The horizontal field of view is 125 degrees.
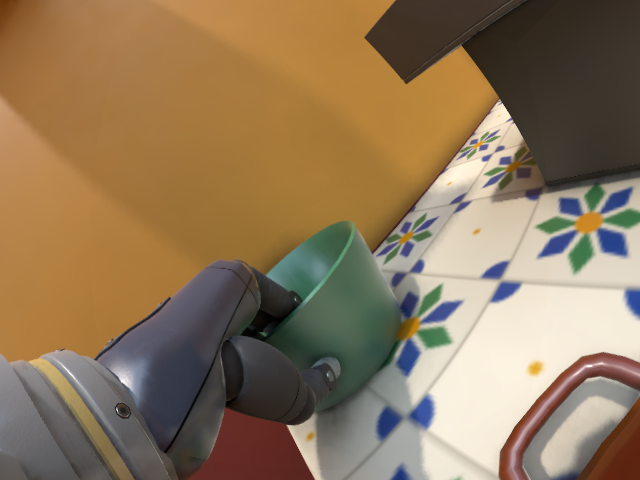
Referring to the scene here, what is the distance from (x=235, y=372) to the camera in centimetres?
8.6

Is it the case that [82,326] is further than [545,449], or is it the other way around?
[82,326]

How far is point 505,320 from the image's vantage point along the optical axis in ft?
0.48

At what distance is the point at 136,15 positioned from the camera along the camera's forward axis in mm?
280

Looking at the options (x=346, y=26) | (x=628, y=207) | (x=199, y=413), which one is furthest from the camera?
(x=346, y=26)

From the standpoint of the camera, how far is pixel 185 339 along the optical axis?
0.250 feet

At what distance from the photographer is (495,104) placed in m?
0.51

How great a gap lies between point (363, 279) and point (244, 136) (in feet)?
0.80

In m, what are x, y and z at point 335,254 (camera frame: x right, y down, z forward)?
(0.016, 0.015, 0.296)

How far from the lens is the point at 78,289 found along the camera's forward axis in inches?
10.16

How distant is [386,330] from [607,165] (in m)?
0.21

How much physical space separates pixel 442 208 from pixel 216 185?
0.885ft

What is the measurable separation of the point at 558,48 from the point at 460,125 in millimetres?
378

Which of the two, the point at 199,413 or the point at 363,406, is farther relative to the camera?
the point at 363,406

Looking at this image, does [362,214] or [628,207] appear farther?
[362,214]

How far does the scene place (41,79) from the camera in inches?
9.10

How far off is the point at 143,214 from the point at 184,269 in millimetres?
80

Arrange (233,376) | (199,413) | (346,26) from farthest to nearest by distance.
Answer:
1. (346,26)
2. (233,376)
3. (199,413)

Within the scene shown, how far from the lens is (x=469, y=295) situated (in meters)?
0.19

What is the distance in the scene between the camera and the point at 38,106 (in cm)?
23.3

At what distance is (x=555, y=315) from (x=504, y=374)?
4.3cm

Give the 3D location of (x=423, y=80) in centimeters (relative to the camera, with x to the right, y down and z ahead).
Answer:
(18.3, -28.2, 44.3)

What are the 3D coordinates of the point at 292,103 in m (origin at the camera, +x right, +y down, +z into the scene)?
(-0.036, -0.181, 0.359)
